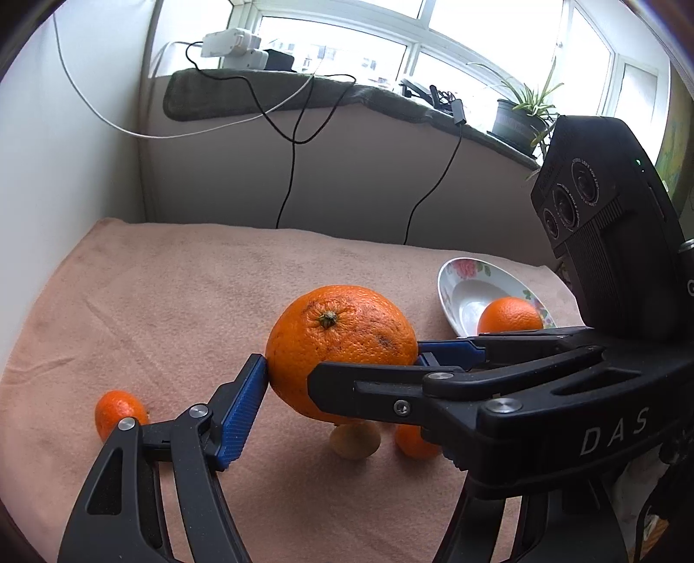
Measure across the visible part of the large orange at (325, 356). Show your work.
True size ≈ 6.4 cm
Endpoints: (281, 398), (387, 300)
Apparent size = √((387 - 281)² + (398 - 300)²) = 144 px
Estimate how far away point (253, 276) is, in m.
0.243
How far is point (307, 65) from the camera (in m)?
0.837
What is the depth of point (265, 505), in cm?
10.8
